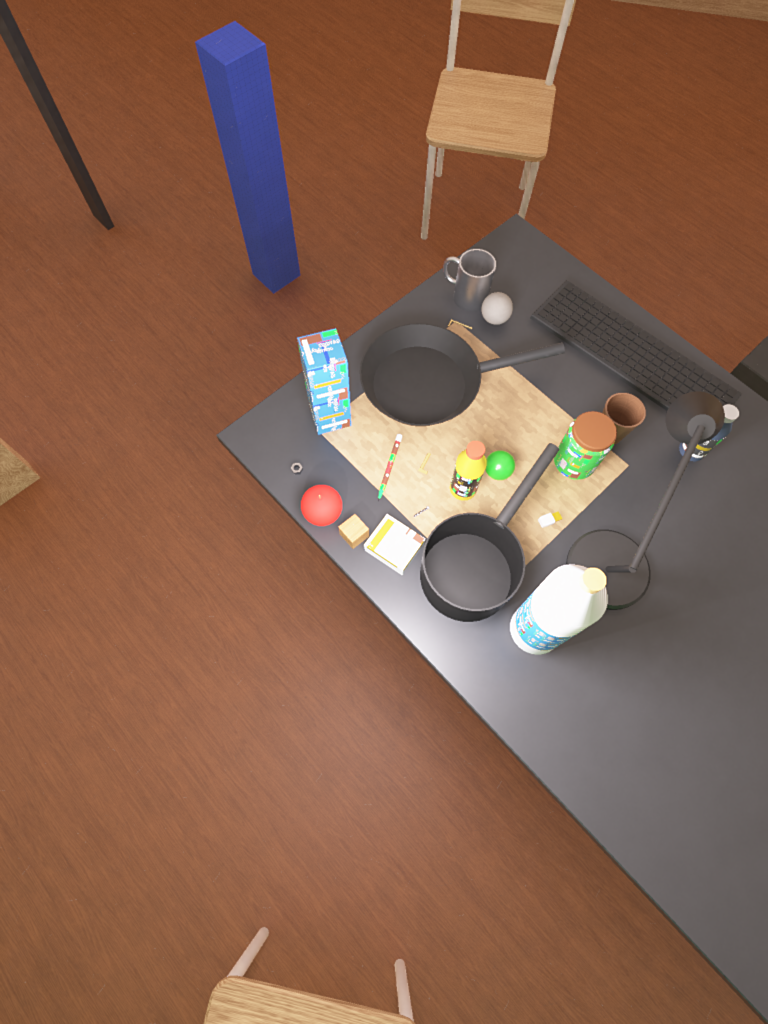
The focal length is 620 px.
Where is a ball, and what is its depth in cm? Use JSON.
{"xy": [500, 465], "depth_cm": 113.6}
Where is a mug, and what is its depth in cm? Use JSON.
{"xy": [468, 285], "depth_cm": 126.7}
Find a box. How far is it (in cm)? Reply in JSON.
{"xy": [394, 544], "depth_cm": 109.9}
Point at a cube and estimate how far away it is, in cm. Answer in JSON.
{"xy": [353, 531], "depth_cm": 110.0}
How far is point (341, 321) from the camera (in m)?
2.485
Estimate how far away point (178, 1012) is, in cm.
163.1
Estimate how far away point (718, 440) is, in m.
1.128
